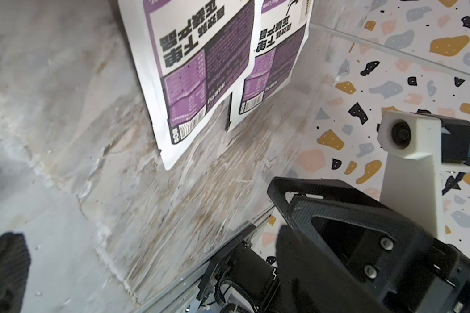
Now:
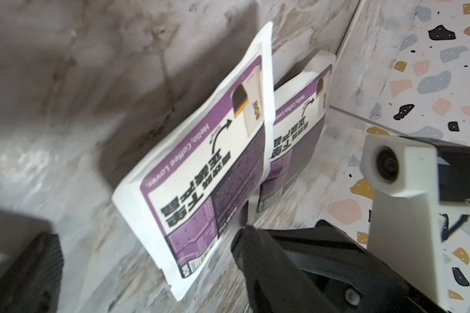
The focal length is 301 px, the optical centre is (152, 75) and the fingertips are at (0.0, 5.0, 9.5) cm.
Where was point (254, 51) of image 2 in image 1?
out of view
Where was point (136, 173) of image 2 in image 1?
out of view
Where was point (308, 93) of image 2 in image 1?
out of view
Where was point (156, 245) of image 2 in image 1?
[151, 87]
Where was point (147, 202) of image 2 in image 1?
[148, 23]
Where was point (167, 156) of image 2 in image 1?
out of view
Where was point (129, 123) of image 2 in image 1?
out of view
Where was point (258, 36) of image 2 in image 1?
out of view
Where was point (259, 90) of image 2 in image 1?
out of view
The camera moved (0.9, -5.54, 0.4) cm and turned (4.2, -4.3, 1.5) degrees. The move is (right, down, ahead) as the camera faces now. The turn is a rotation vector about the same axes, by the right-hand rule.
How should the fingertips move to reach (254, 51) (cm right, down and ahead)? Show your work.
Same point in image 1: out of view, so can't triangulate
Estimated depth ~ 13.5 cm
Right of the camera = (x - centre x) * depth / focal length = (254 - 152) * 13.5 / 301 = 4.6 cm
Down from the camera = (y - centre y) * depth / focal length = (51 - 75) * 13.5 / 301 = -1.1 cm
Offset = (right, down, depth) - fingertips = (4.6, -1.1, 13.5) - (0.0, 5.0, 9.5) = (4.6, -6.1, 4.0) cm
Between the fingers? no
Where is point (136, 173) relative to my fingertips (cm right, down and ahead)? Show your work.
Same point in image 1: out of view, so can't triangulate
Estimated depth ~ 10.6 cm
Right of the camera ~ -0.6 cm
Down from the camera ~ 3.2 cm
Offset = (right, down, depth) - fingertips = (-0.6, 3.2, 10.6) - (0.0, 5.0, 9.5) = (-0.6, -1.8, 1.1) cm
Between the fingers? no
